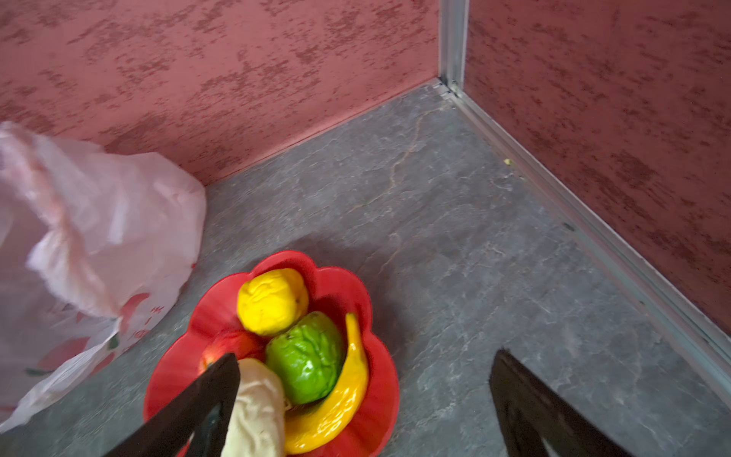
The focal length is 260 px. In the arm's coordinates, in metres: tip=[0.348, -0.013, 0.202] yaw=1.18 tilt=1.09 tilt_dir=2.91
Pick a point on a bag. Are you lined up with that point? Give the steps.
Bag: at (102, 216)
Where the gripper would land if lowered straight down: (414, 395)
Gap right in the picture: about -0.275 m
Gap up in the picture: about 0.139 m
Picture right, in the arm's axes = (cos(yaw), sin(yaw)) = (cos(1.18), sin(1.18)) = (0.381, 0.925)
Picture up, in the arm's axes = (-sin(yaw), cos(yaw)) = (-0.925, 0.381)
Move = gap right * picture right + gap up * picture up = -0.275 * (0.381, 0.925) + 0.139 * (-0.925, 0.381) = (-0.233, -0.201) m
New position = tip + move = (0.348, -0.013) + (-0.233, -0.201) = (0.115, -0.214) m
Distance to move = sqrt((-0.233)^2 + (-0.201)^2) = 0.308 m
Lined up (within 0.02 m)? 0.308 >= 0.02, so no
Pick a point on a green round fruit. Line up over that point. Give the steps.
Green round fruit: at (305, 354)
Where the gripper would land if lowered straight down: (414, 395)
Gap right in the picture: about -0.085 m
Gap up in the picture: about 0.027 m
Picture right, in the arm's axes = (cos(yaw), sin(yaw)) = (cos(1.18), sin(1.18)) = (0.381, 0.925)
Picture up, in the arm's axes = (-sin(yaw), cos(yaw)) = (-0.925, 0.381)
Move = gap right * picture right + gap up * picture up = -0.085 * (0.381, 0.925) + 0.027 * (-0.925, 0.381) = (-0.057, -0.068) m
New position = tip + move = (0.348, -0.013) + (-0.057, -0.068) = (0.291, -0.081) m
Distance to move = sqrt((-0.057)^2 + (-0.068)^2) = 0.089 m
Lined up before moving (within 0.02 m)? 0.089 >= 0.02, so no
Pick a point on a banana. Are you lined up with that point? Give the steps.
Banana: at (313, 424)
Where the gripper would land if lowered straight down: (414, 395)
Gap right in the picture: about -0.086 m
Gap up in the picture: about -0.020 m
Picture right, in the arm's axes = (cos(yaw), sin(yaw)) = (cos(1.18), sin(1.18)) = (0.381, 0.925)
Picture up, in the arm's axes = (-sin(yaw), cos(yaw)) = (-0.925, 0.381)
Move = gap right * picture right + gap up * picture up = -0.086 * (0.381, 0.925) + (-0.020) * (-0.925, 0.381) = (-0.014, -0.087) m
New position = tip + move = (0.348, -0.013) + (-0.014, -0.087) = (0.334, -0.100) m
Distance to move = sqrt((-0.014)^2 + (-0.087)^2) = 0.088 m
Lined up (within 0.02 m)? 0.088 >= 0.02, so no
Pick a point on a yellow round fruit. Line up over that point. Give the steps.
Yellow round fruit: at (272, 303)
Where the gripper would land if lowered straight down: (414, 395)
Gap right in the picture: about -0.122 m
Gap up in the picture: about 0.070 m
Picture right, in the arm's axes = (cos(yaw), sin(yaw)) = (cos(1.18), sin(1.18)) = (0.381, 0.925)
Picture up, in the arm's axes = (-sin(yaw), cos(yaw)) = (-0.925, 0.381)
Move = gap right * picture right + gap up * picture up = -0.122 * (0.381, 0.925) + 0.070 * (-0.925, 0.381) = (-0.111, -0.086) m
New position = tip + move = (0.348, -0.013) + (-0.111, -0.086) = (0.237, -0.099) m
Distance to move = sqrt((-0.111)^2 + (-0.086)^2) = 0.140 m
Lined up before moving (within 0.02 m)? 0.140 >= 0.02, so no
